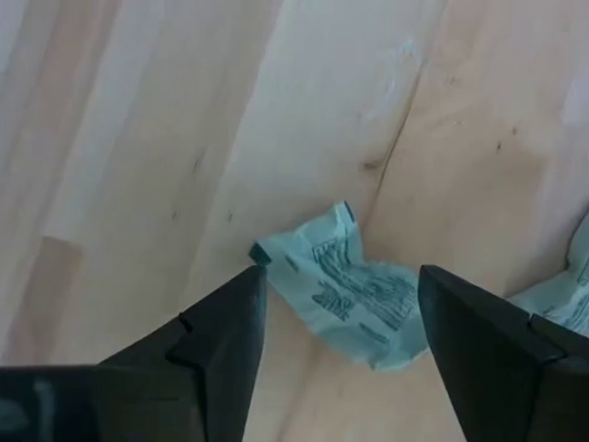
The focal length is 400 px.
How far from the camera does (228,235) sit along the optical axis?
0.383 ft

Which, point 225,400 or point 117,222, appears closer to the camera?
point 225,400

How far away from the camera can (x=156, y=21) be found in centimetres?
11.8

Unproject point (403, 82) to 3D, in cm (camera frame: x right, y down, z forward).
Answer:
(3.2, -4.1, 11.6)

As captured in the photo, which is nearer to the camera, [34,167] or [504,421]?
[504,421]

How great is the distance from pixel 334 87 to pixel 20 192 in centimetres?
9.6

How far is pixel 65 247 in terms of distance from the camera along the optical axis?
0.387ft

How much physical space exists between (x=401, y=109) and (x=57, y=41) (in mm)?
102

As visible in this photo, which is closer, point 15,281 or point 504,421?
point 504,421

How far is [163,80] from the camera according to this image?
4.62 inches

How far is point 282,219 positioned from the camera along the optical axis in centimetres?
11.6

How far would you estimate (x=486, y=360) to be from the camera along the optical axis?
7.6cm

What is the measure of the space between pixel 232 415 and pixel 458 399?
0.050 metres

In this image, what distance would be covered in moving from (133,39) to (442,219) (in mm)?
104

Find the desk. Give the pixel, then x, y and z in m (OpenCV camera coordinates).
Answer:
(108, 146), at (-0.053, -0.021, 0.118)

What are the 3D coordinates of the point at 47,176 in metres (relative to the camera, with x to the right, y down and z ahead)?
(-0.071, -0.013, 0.118)

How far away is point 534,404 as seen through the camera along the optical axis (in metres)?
0.062

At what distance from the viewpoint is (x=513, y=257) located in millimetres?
114
